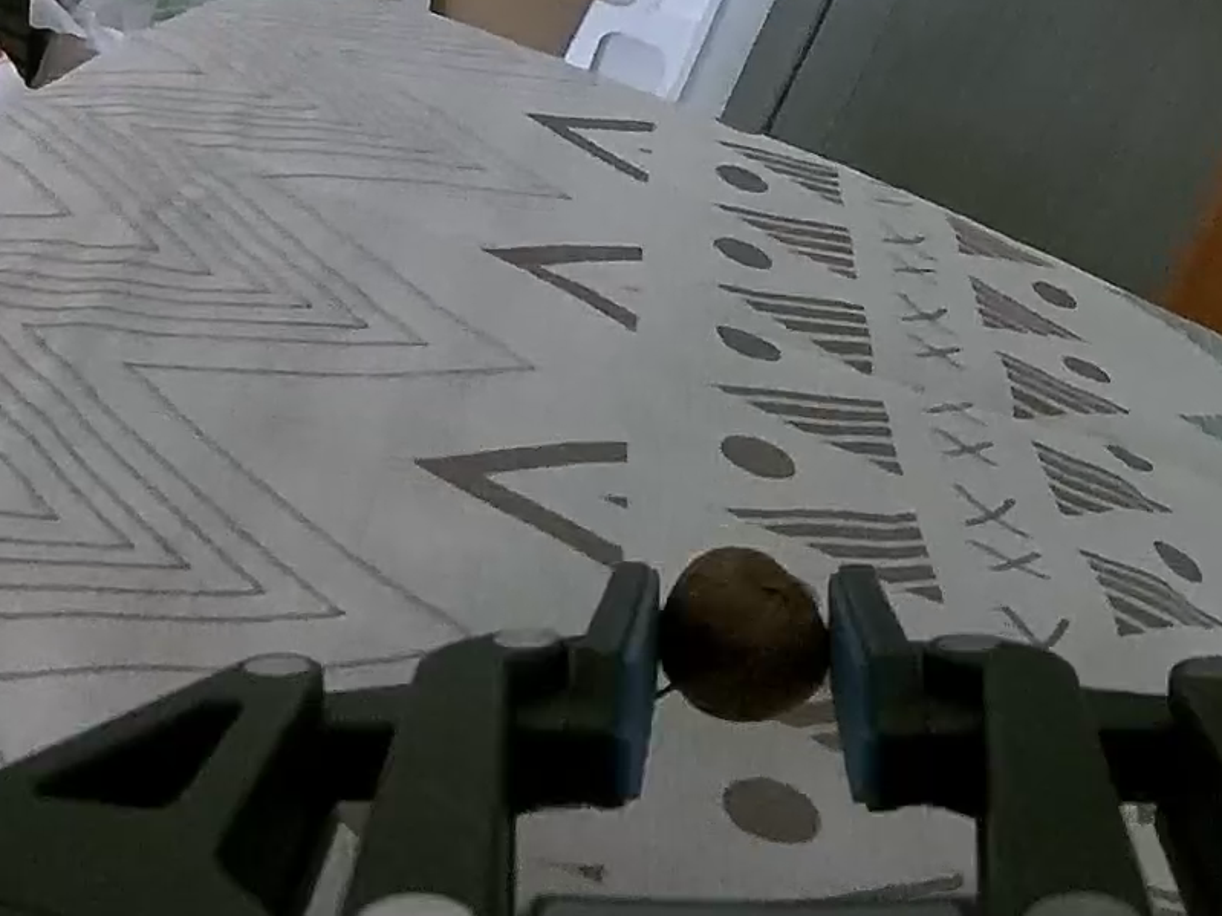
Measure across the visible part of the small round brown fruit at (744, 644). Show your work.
Real size: about 2.2 cm
Edge pixels: (744, 548), (744, 722)
Size in the image = 722 - 548 = 174 px
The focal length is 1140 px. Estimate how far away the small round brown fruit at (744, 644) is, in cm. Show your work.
Depth = focal length * real size / size in the image = 1140 * 2.2 / 174 = 14.4 cm
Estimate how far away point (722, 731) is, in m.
0.20
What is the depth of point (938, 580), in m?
0.25
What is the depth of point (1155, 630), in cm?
26.5
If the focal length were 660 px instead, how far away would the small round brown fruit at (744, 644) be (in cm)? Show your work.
Depth = focal length * real size / size in the image = 660 * 2.2 / 174 = 8.3 cm
